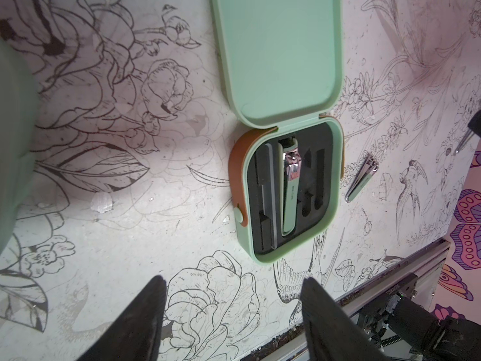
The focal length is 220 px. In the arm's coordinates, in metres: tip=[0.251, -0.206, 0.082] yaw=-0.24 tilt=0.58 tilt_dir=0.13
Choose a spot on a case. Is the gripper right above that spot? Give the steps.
Case: at (276, 18)
Going straight down, the gripper lands at: (183, 219)
Gap right in the image ≈ 0.072 m
Gap up in the image ≈ 0.128 m
Image right, in the arm's axes = (cos(yaw), sin(yaw)) = (cos(-0.24), sin(-0.24)) = (0.971, -0.238)
Image up, in the arm's axes = (-sin(yaw), cos(yaw)) = (0.238, 0.971)
Move = gap right × image right + gap up × image up = 0.072 × (0.971, -0.238) + 0.128 × (0.238, 0.971) = (0.100, 0.107) m
Target = tip + move = (0.251, -0.206) + (0.100, 0.107) = (0.351, -0.099) m
Length of the move = √(0.100² + 0.107²) = 0.146 m
Lined up (within 0.02 m)? 0.146 ≥ 0.02, so no
